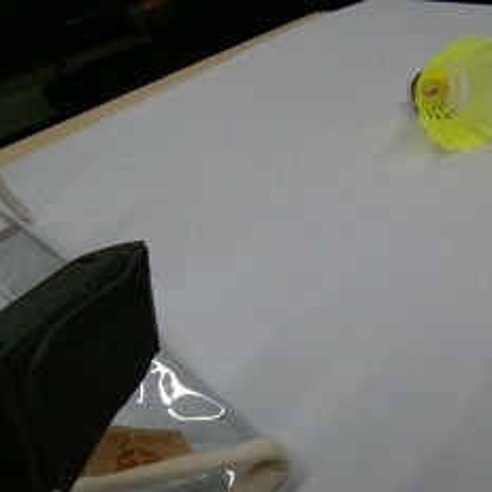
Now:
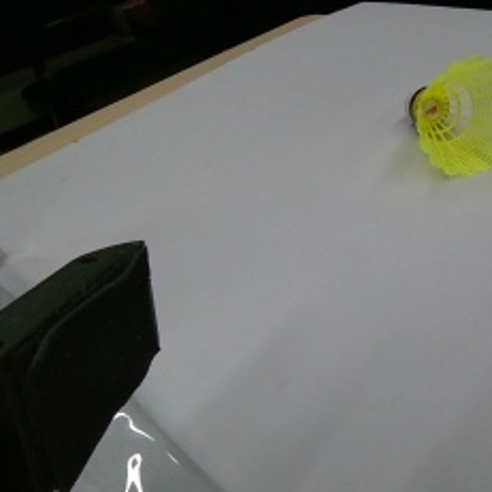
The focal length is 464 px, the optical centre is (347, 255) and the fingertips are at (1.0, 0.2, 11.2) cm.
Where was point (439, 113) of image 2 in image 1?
[440, 95]
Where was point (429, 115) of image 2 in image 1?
[430, 96]
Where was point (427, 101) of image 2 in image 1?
[427, 83]
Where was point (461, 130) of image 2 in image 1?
[460, 110]
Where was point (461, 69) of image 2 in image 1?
[458, 50]
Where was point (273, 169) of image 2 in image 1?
[281, 146]
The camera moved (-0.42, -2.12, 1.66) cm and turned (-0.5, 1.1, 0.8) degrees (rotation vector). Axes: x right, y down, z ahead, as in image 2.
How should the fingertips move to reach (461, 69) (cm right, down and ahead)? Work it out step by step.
Match in image 1: (458, 50)
Lens distortion: small
Corrected for the turn = (458, 50) rotated by (0.5, -1.1, -0.8) degrees = (446, 45)
Disparity in y = 45 − 69 = -24 px
Pixels from centre = 45 − 255 = -210 px
Depth = (focal length × move down − pixels from centre × move ahead) / disparity = (464 × (-2.12) − (-210) × 1.66) / (-24) = (-983.68 − (-348.6)) / (-24) = -635.08 / (-24) = 26.5 cm
Right of the camera = (x − centre x) × depth / focal length = (461 − 347) × 26.5 / 464 = 6.5 cm
Down from the camera = (y − centre y) × depth / focal length = (69 − 255) × 26.5 / 464 = -10.6 cm
From the fingertips = (right, down, depth) − fingertips = (6.5, -10.6, 26.5) − (1.0, 0.2, 11.2) = (5.5, -10.8, 15.3) cm
Between the fingers? no
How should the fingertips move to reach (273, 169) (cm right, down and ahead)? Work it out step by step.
Match in image 1: (281, 146)
Lens distortion: small
Corrected for the turn = (281, 146) rotated by (0.5, -1.1, -0.8) degrees = (270, 142)
Disparity in y = 142 − 169 = -27 px
Pixels from centre = 142 − 255 = -113 px
Depth = (focal length × move down − pixels from centre × move ahead) / disparity = (464 × (-2.12) − (-113) × 1.66) / (-27) = (-983.68 − (-187.58)) / (-27) = -796.1 / (-27) = 29.5 cm
Right of the camera = (x − centre x) × depth / focal length = (273 − 347) × 29.5 / 464 = -4.7 cm
Down from the camera = (y − centre y) × depth / focal length = (169 − 255) × 29.5 / 464 = -5.5 cm
From the fingertips = (right, down, depth) − fingertips = (-4.7, -5.5, 29.5) − (1.0, 0.2, 11.2) = (-5.7, -5.7, 18.3) cm
Between the fingers? no
